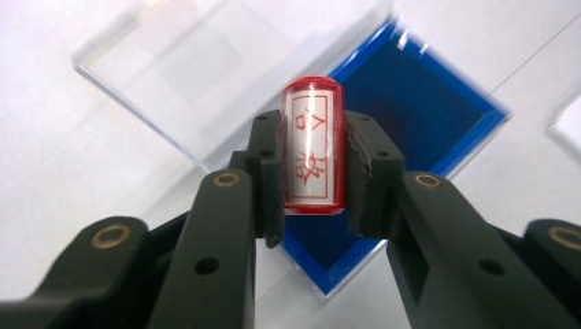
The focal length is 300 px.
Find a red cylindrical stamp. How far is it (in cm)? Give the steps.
Position in the image: (313, 113)
Opposite edges: (313, 77), (313, 213)
Span in pixels = 213 − 77 = 136 px
Physical span ≈ 4.7 cm
Distance from the camera = focal length × physical span ÷ span in pixels = 300 × 4.7 ÷ 136 = 10.4 cm
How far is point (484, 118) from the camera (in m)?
0.155
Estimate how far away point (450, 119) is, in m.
0.157
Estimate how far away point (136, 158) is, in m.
0.184
